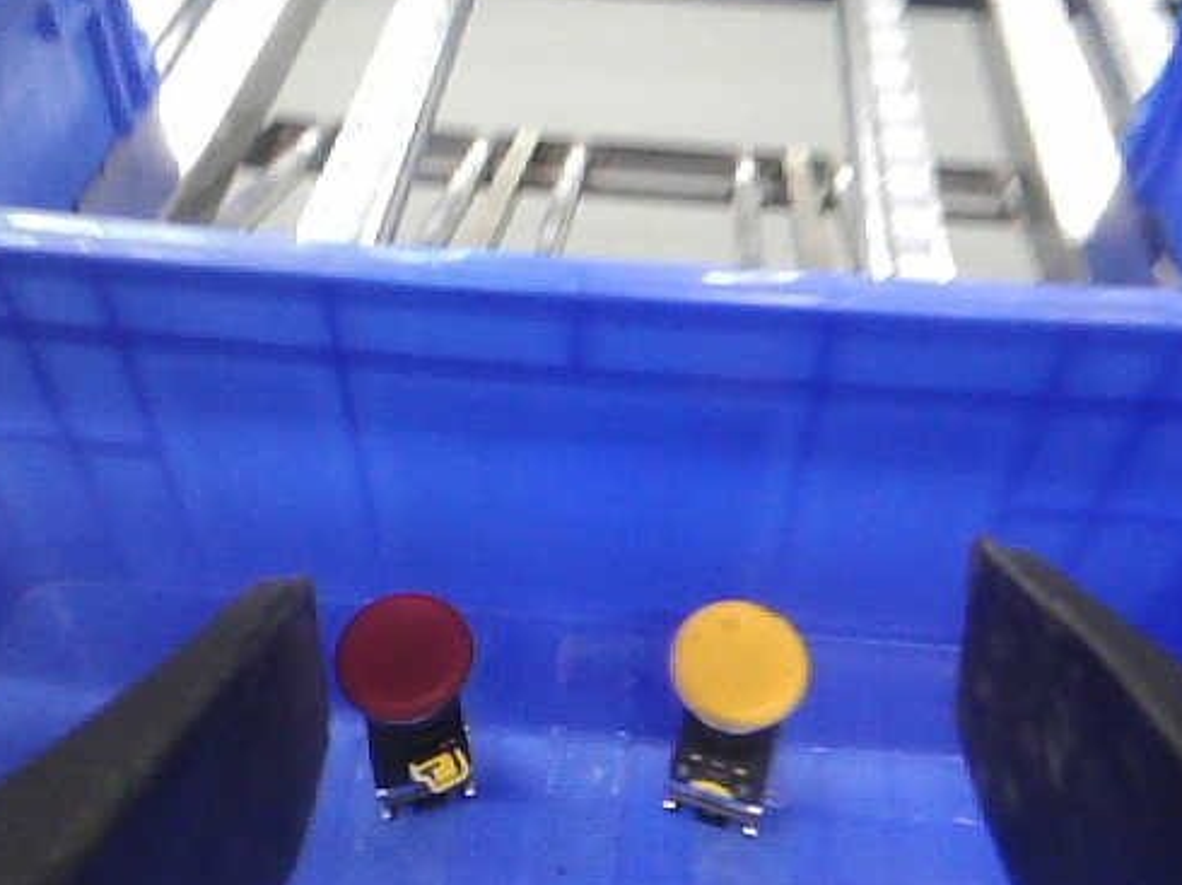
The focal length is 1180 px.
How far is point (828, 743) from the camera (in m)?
0.392
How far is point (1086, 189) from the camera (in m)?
0.606
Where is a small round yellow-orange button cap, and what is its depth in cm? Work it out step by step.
Pixel: (739, 657)
Opposite edges: (671, 666), (809, 666)
Size in pixels = 809 − 671 = 138 px
Actual size ≈ 3.8 cm
Depth = focal length × actual size / size in pixels = 1180 × 3.8 / 138 = 32.5 cm
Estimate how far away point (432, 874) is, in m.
0.364
